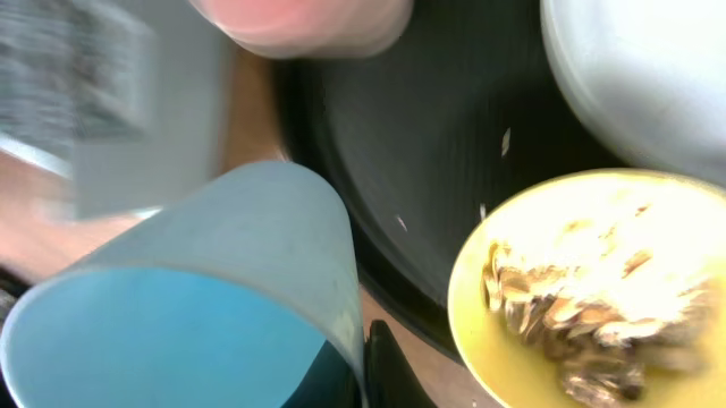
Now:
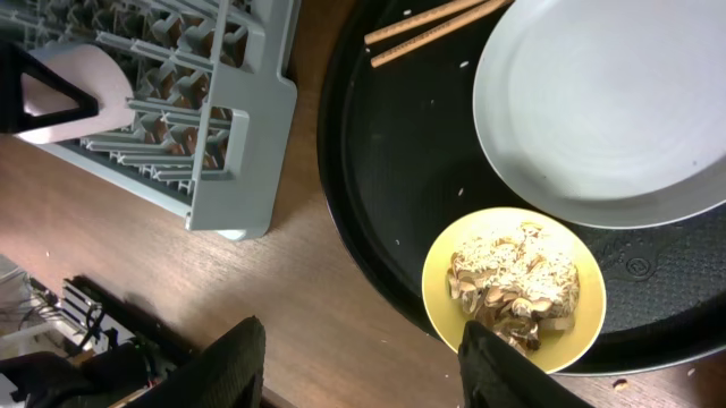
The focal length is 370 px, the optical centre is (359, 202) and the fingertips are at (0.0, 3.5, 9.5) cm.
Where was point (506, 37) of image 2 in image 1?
out of view
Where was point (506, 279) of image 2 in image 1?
[586, 286]
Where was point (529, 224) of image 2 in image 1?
[627, 197]
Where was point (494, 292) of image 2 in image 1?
[562, 307]
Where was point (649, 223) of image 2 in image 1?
out of view
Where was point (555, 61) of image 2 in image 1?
out of view
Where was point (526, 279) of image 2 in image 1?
[621, 287]
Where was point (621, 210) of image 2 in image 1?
out of view
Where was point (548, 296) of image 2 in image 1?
[658, 315]
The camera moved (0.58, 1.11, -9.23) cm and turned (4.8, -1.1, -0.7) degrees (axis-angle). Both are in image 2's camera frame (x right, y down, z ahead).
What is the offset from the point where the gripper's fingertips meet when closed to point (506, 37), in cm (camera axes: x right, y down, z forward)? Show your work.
In image 1: out of view, so can't triangulate
Estimated depth ≈ 27.3 cm
Right of the camera ≈ 11.0 cm
Down from the camera ≈ -12.3 cm
From the fingertips = (right, down, depth) - fingertips = (11.0, -12.3, 27.3) - (0.0, 3.5, 9.5) = (11.0, -15.8, 17.8) cm
Between the fingers? no
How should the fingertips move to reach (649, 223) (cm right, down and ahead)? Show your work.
In image 1: out of view, so can't triangulate
Estimated depth ≈ 23.9 cm
Right of the camera ≈ 19.0 cm
Down from the camera ≈ 1.4 cm
From the fingertips = (right, down, depth) - fingertips = (19.0, 1.4, 23.9) - (0.0, 3.5, 9.5) = (19.0, -2.1, 14.4) cm
Between the fingers? no
